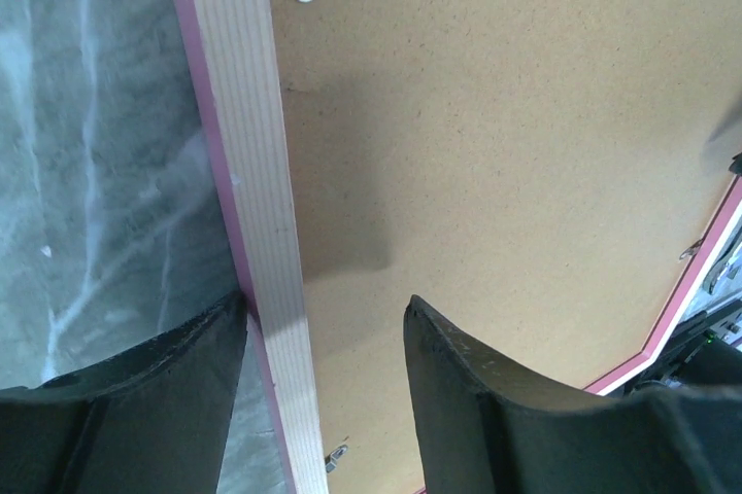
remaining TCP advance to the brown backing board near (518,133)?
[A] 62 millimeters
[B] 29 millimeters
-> A
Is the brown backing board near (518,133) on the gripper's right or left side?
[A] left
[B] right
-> B
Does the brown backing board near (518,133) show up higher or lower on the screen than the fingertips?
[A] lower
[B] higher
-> B
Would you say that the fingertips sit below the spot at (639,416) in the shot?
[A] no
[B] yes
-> A
